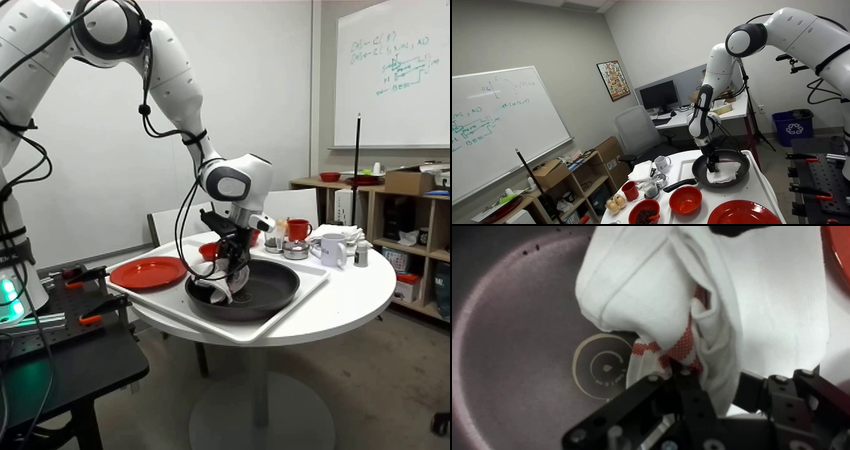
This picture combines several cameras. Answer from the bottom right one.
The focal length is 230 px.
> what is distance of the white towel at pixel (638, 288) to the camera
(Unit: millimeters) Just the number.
128
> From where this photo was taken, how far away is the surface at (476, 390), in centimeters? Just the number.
18
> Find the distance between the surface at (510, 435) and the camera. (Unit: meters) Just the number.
0.19
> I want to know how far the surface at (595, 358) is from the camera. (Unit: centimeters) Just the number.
20
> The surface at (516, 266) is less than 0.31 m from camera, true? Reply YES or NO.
YES
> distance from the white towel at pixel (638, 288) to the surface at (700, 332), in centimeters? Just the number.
4
